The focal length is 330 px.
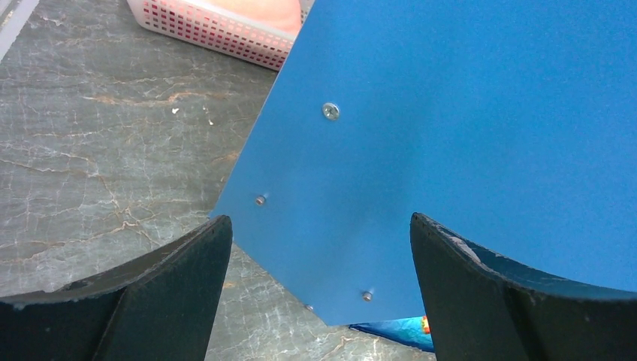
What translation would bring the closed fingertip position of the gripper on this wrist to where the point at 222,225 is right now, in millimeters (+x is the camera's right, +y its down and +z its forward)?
(-40, 0, -14)

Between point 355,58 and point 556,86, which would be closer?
point 556,86

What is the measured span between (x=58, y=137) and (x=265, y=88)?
27.4 cm

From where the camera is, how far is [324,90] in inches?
6.73

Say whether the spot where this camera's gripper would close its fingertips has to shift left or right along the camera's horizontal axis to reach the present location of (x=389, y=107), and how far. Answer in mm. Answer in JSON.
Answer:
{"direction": "right", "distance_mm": 34}

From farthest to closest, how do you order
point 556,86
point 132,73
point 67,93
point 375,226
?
1. point 132,73
2. point 67,93
3. point 375,226
4. point 556,86

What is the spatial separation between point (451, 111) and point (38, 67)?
1.536ft

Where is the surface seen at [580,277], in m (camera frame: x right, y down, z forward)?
(0.127, 0.047, 0.159)

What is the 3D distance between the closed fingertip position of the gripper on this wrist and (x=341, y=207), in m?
0.082

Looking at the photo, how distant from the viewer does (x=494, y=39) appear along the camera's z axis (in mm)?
115

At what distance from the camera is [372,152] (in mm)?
181

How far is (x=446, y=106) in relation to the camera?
14.1cm

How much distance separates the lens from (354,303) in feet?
1.052

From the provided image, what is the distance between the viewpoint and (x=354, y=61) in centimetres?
15.1

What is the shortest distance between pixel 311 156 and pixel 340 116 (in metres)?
0.043

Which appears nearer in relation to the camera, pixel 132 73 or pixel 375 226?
pixel 375 226

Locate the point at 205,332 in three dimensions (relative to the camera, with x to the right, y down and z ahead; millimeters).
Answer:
(-43, 54, 116)

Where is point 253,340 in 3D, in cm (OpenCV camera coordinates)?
(-7.9, 17.8, 36.2)

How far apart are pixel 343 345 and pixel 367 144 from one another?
31.8cm

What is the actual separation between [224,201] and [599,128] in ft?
0.966

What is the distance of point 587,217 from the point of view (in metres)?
0.137

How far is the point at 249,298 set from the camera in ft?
1.239

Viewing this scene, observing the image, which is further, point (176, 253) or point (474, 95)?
point (474, 95)

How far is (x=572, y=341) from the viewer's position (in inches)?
2.15

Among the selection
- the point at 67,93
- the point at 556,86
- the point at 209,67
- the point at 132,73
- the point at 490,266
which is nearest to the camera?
the point at 490,266

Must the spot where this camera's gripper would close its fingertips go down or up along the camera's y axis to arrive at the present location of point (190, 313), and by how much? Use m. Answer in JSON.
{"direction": "down", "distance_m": 0.023}

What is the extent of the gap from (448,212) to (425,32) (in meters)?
0.096
